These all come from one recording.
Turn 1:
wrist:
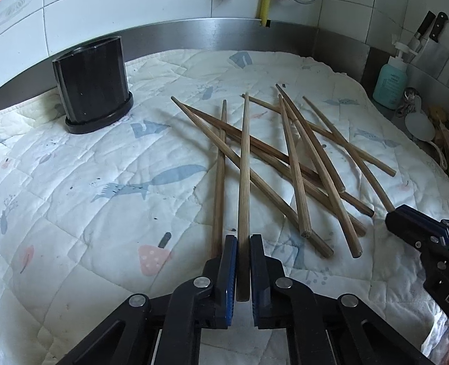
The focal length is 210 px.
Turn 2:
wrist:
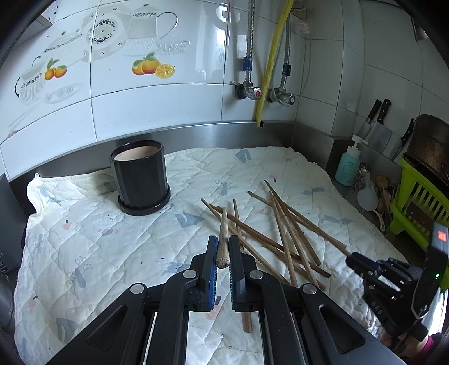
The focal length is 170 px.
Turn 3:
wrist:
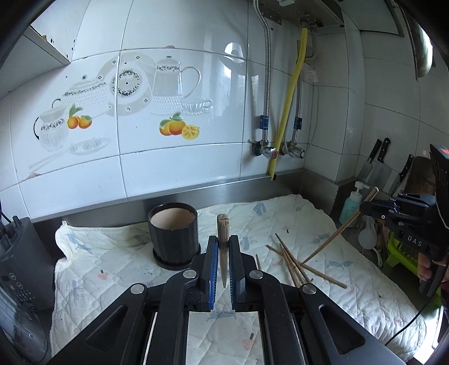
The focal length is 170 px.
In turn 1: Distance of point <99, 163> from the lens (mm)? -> 195
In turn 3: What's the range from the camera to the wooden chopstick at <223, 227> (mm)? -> 111
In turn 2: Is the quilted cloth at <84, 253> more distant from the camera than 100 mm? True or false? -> true
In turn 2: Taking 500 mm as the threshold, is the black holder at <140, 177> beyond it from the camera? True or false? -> false
